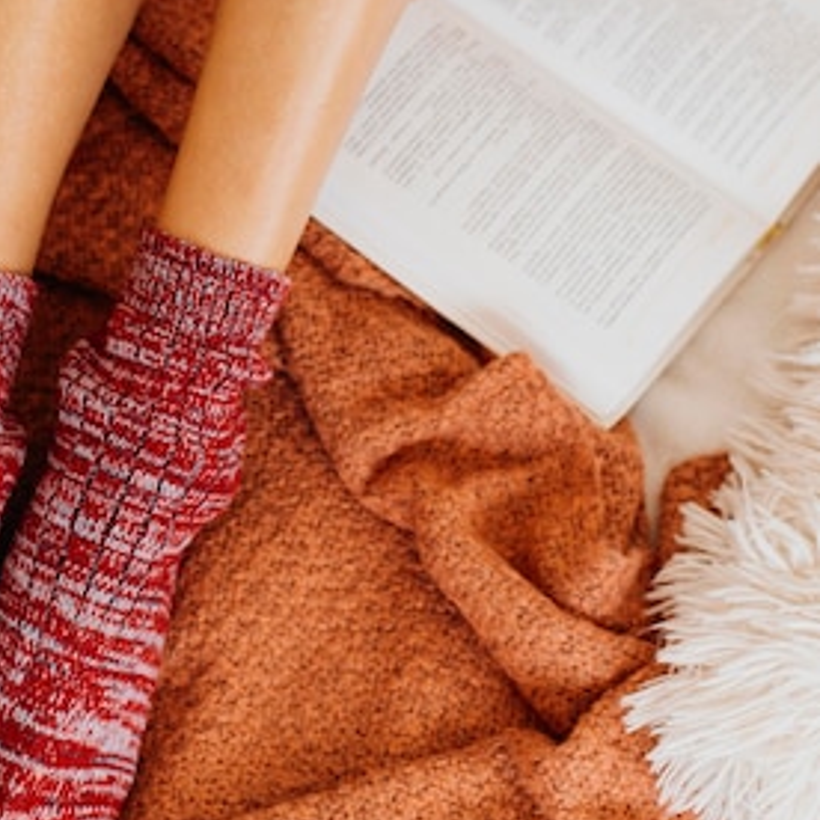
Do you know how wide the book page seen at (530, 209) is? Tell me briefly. Somewhere near 0.4 feet.
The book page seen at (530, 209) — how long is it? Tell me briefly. Somewhere around 0.6 feet.
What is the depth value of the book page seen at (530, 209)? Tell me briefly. About 4.3 feet from the camera.
